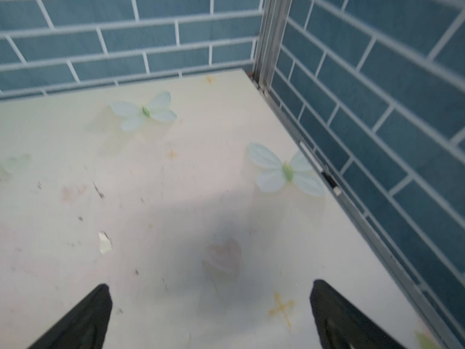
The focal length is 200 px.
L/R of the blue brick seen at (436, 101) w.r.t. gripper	right
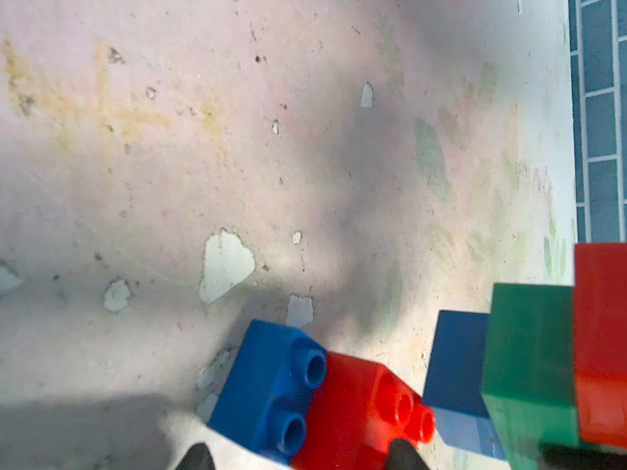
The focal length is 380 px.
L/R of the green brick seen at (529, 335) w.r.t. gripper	right
